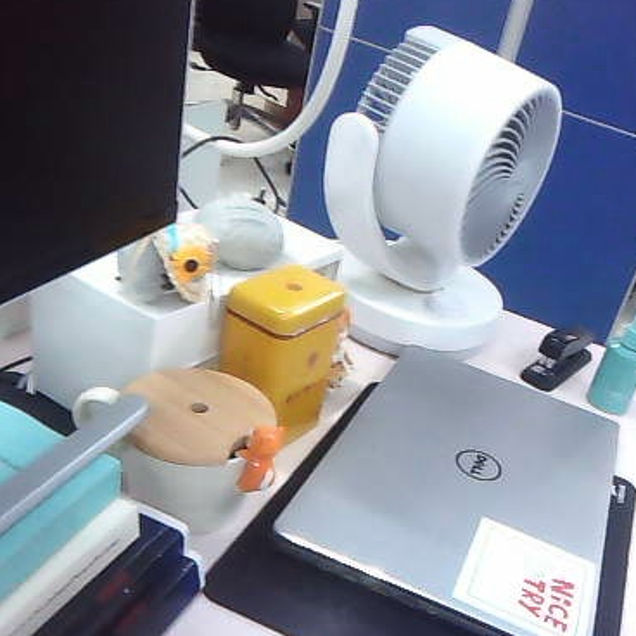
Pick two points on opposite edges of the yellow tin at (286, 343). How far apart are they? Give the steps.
Real size ≈ 9.1 cm
Endpoints: (222, 327), (333, 356)
Size in pixels = √((333 − 222)² + (356 − 327)²) = 115 px
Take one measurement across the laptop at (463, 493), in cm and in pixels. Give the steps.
Real size ≈ 22.4 cm
Endpoints: (334, 442), (602, 549)
Size in pixels = √((602 − 334)² + (549 − 442)²) = 289 px
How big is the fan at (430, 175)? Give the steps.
Real size ≈ 30.7 cm
Endpoints: (374, 347), (473, 45)
Size in pixels = √((473 − 374)² + (347 − 45)²) = 318 px
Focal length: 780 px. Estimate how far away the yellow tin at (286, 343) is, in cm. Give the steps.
Depth = focal length × real size / size in pixels = 780 × 9.1 / 115 = 61.7 cm
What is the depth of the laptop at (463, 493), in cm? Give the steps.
Depth = focal length × real size / size in pixels = 780 × 22.4 / 289 = 60.5 cm
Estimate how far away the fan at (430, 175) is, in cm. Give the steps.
Depth = focal length × real size / size in pixels = 780 × 30.7 / 318 = 75.3 cm
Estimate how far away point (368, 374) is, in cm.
77.1
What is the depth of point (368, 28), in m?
2.632
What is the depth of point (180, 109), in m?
0.483
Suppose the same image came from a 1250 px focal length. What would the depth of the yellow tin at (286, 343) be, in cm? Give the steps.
Depth = focal length × real size / size in pixels = 1250 × 9.1 / 115 = 98.9 cm
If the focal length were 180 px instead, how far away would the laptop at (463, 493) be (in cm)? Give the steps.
Depth = focal length × real size / size in pixels = 180 × 22.4 / 289 = 14.0 cm
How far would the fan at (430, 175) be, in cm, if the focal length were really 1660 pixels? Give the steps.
Depth = focal length × real size / size in pixels = 1660 × 30.7 / 318 = 160.3 cm
